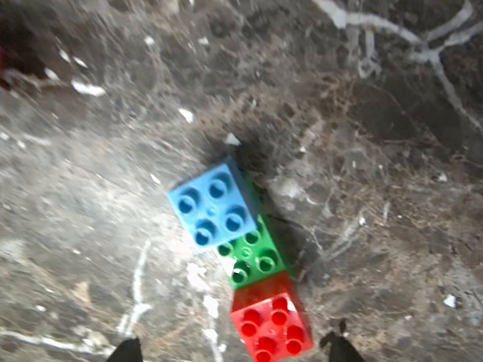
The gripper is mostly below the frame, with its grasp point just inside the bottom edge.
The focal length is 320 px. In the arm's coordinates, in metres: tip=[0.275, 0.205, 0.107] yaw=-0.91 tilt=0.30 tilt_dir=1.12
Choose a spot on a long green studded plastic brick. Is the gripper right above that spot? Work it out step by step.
Long green studded plastic brick: at (252, 256)
Where the gripper would land: (250, 246)
Offset right in the image ≈ 0.001 m
Offset up in the image ≈ -0.007 m
Image right, in the arm's axes = (cos(yaw), sin(yaw)) = (cos(-0.91), sin(-0.91)) = (0.614, -0.790)
Image up, in the arm's axes = (-sin(yaw), cos(yaw)) = (0.790, 0.614)
Move = offset right · image right + offset up · image up = 0.001 · (0.614, -0.790) + (-0.007) · (0.790, 0.614) = (-0.005, -0.005) m
New position = tip + move = (0.275, 0.205) + (-0.005, -0.005) = (0.270, 0.200) m
Distance to move = √((-0.005)² + (-0.005)²) = 0.007 m
Lined up (within 0.02 m)? 0.007 < 0.02, so yes
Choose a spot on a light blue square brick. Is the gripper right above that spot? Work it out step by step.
Light blue square brick: at (214, 204)
Where the gripper would land: (250, 246)
Offset right in the image ≈ -0.015 m
Offset up in the image ≈ 0.026 m
Image right, in the arm's axes = (cos(yaw), sin(yaw)) = (cos(-0.91), sin(-0.91)) = (0.614, -0.790)
Image up, in the arm's axes = (-sin(yaw), cos(yaw)) = (0.790, 0.614)
Move = offset right · image right + offset up · image up = -0.015 · (0.614, -0.790) + 0.026 · (0.790, 0.614) = (0.011, 0.028) m
New position = tip + move = (0.275, 0.205) + (0.011, 0.028) = (0.286, 0.233) m
Distance to move = √(0.011² + 0.028²) = 0.030 m
Lined up (within 0.02 m)? 0.030 ≥ 0.02, so no
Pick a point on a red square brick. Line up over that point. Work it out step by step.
Red square brick: at (273, 331)
Where the gripper would land: (250, 246)
Offset right in the image ≈ 0.013 m
Offset up in the image ≈ -0.034 m
Image right, in the arm's axes = (cos(yaw), sin(yaw)) = (cos(-0.91), sin(-0.91)) = (0.614, -0.790)
Image up, in the arm's axes = (-sin(yaw), cos(yaw)) = (0.790, 0.614)
Move = offset right · image right + offset up · image up = 0.013 · (0.614, -0.790) + (-0.034) · (0.790, 0.614) = (-0.019, -0.031) m
New position = tip + move = (0.275, 0.205) + (-0.019, -0.031) = (0.256, 0.174) m
Distance to move = √((-0.019)² + (-0.031)²) = 0.036 m
Lined up already (within 0.02 m)? 0.036 ≥ 0.02, so no
